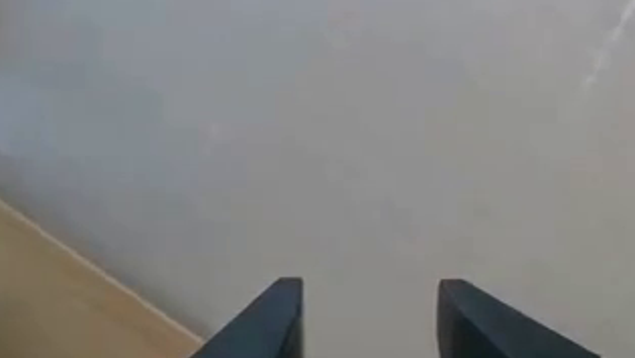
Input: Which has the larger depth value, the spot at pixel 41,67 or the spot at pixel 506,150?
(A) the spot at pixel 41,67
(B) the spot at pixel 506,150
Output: A
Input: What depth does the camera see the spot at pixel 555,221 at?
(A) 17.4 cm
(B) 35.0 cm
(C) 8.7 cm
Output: B
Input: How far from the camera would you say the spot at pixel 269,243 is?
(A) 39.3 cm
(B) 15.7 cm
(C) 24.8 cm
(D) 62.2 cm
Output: A
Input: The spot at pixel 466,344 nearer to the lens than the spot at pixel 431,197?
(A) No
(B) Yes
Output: B
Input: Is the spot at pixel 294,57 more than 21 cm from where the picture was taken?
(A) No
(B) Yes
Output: B
